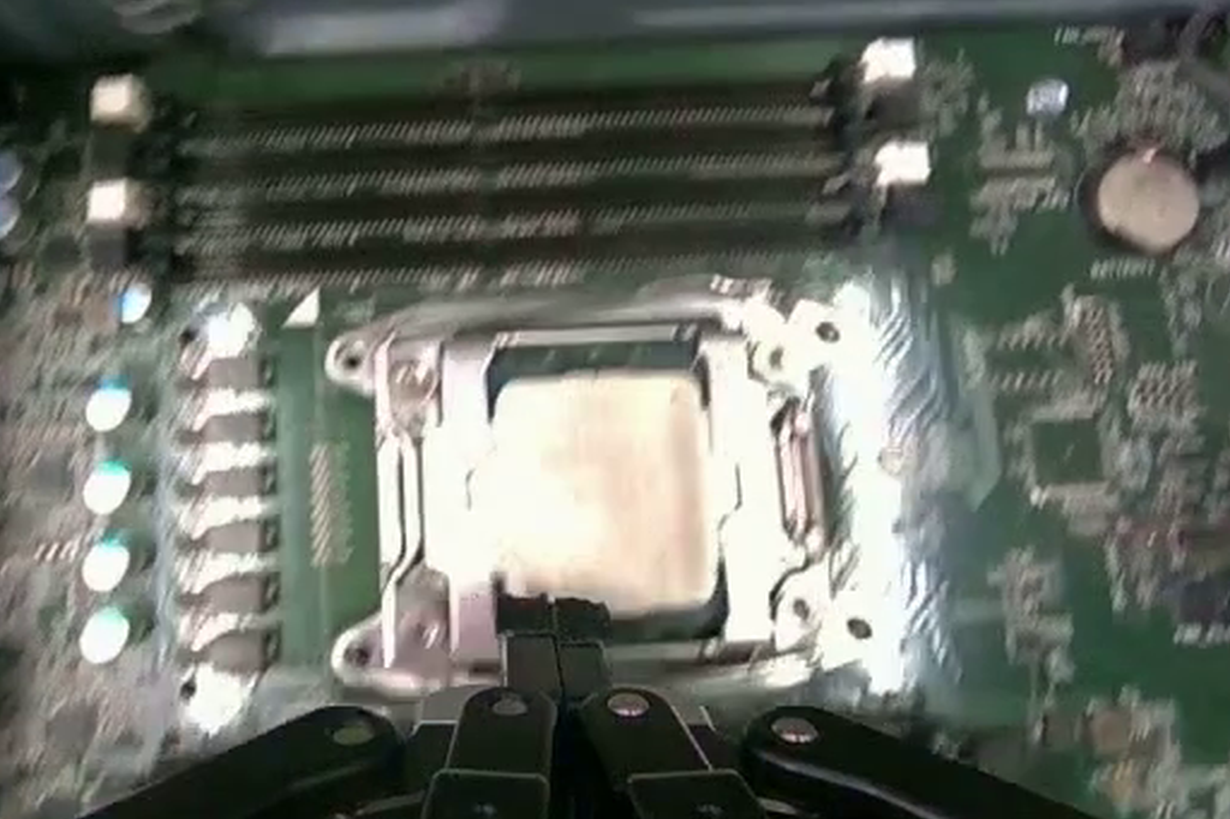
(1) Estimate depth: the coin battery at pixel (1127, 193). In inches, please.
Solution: 8 in
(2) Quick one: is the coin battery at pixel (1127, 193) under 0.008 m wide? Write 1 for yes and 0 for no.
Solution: 0
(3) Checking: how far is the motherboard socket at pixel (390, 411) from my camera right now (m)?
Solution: 0.19 m
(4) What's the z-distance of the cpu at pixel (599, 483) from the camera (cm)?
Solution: 18 cm
